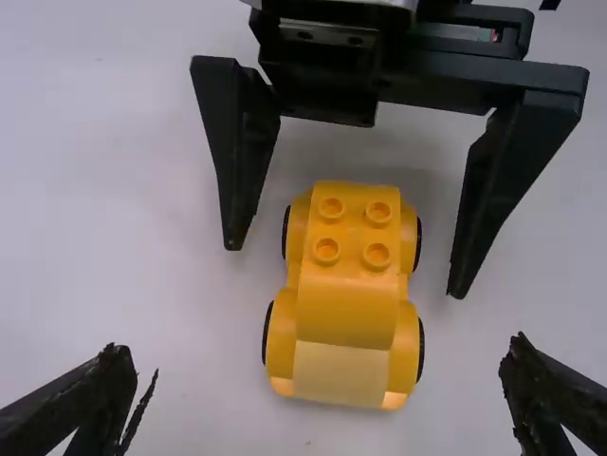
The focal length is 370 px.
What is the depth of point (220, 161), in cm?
15.1
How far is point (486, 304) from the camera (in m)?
0.171
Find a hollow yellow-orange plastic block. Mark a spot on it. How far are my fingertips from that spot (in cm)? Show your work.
Where the fingertips would meet: at (313, 366), depth ≈ 9.5 cm
Hollow yellow-orange plastic block: at (344, 339), depth ≈ 12.2 cm
Ahead = object depth - fingertip depth = 12.2 - 9.5 = 2.7 cm
Right of the fingertips ≈ 1.0 cm
Down from the fingertips ≈ 0.1 cm
Straight-line distance = √(ahead² + right² + down²) = √(2.7² + 1.0² + 0.1²) = 2.9 cm
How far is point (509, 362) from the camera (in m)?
0.092
